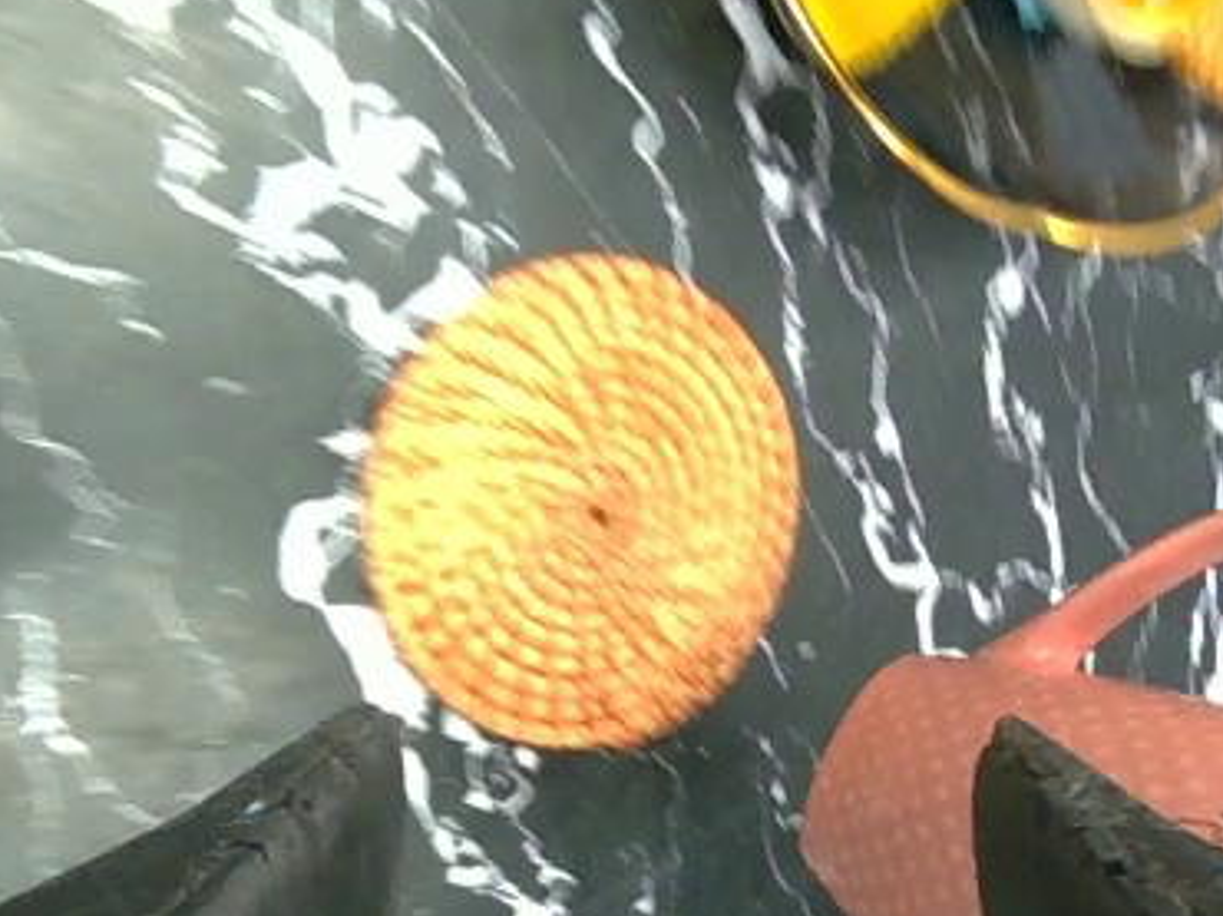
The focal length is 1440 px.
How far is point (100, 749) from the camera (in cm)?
26.3
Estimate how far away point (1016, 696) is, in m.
0.25
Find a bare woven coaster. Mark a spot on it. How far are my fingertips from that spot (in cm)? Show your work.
Where the fingertips would meet: pixel (682, 747), depth ≈ 14.9 cm
Bare woven coaster: pixel (580, 487), depth ≈ 30.9 cm
Ahead = object depth - fingertip depth = 30.9 - 14.9 = 16.0 cm
Right of the fingertips ≈ -2.4 cm
Down from the fingertips ≈ -3.7 cm
Distance = √(ahead² + right² + down²) = √(16.0² + (-2.4)² + (-3.7)²) = 16.6 cm
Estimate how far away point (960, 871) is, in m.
0.23
